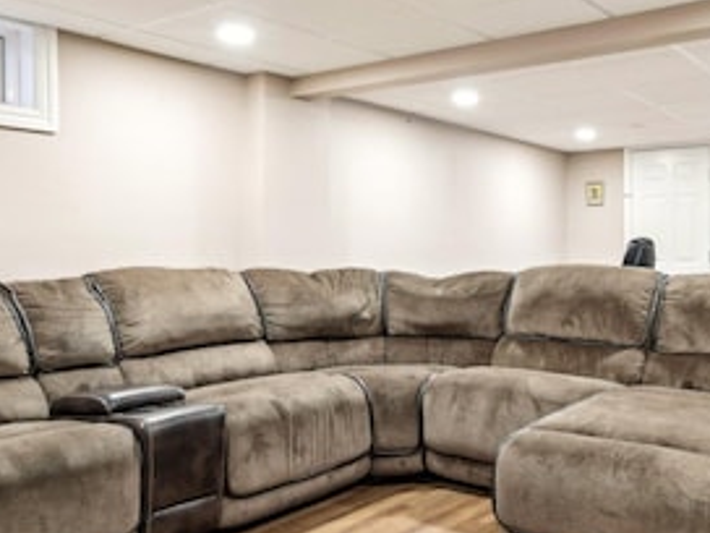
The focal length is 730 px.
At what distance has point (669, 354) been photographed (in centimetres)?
328

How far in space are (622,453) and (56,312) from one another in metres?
2.43

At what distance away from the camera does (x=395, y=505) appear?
11.0 feet

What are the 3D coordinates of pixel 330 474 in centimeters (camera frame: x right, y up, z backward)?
(-8, -94, -343)

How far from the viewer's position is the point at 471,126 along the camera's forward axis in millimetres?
6571

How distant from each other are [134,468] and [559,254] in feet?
20.4

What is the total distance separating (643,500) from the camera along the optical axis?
214 centimetres

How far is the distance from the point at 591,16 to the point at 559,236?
16.1 feet

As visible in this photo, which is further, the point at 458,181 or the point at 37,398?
the point at 458,181

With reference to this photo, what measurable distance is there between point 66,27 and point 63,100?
1.20 feet

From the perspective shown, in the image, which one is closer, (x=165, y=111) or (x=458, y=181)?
(x=165, y=111)

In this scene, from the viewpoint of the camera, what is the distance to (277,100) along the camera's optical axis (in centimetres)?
483

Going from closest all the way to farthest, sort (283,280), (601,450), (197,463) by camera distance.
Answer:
1. (601,450)
2. (197,463)
3. (283,280)

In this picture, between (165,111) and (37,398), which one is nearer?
(37,398)

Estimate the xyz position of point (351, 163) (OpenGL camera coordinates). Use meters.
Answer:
(0.01, 0.80, -5.67)

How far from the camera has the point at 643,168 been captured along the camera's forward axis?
7.32m

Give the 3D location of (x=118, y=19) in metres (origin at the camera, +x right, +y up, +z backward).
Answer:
(-1.11, 1.21, -3.75)

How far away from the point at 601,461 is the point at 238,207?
123 inches

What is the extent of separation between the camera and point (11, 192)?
384 cm

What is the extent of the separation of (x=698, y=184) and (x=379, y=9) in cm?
485

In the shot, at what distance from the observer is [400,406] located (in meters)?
3.65

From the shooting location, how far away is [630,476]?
2190 mm

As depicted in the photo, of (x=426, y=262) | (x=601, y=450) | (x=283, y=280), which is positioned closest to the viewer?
(x=601, y=450)
